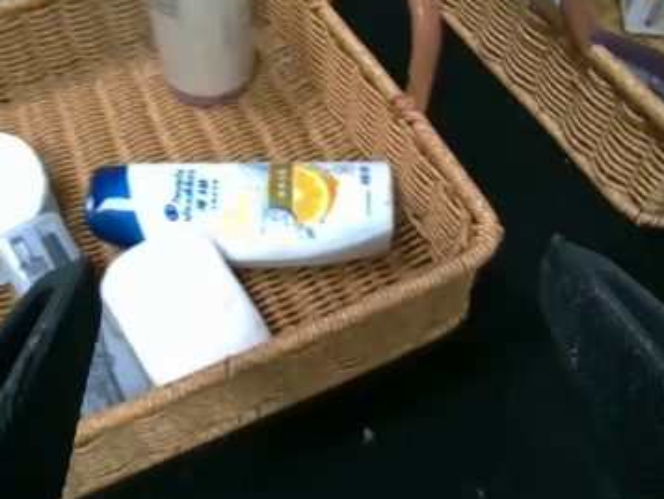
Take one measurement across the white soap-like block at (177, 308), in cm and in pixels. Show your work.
Physical span ≈ 6.1 cm
Edges: (127, 341), (233, 272)
Span in pixels = √((233 - 127)² + (341 - 272)²) = 126 px
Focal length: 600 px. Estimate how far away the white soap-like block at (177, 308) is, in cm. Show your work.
Distance = focal length · physical span / span in pixels = 600 · 6.1 / 126 = 29.0 cm
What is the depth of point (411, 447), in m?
0.285
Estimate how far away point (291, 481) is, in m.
0.282
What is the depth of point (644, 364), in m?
0.087
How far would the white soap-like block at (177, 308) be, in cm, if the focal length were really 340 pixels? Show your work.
Distance = focal length · physical span / span in pixels = 340 · 6.1 / 126 = 16.5 cm
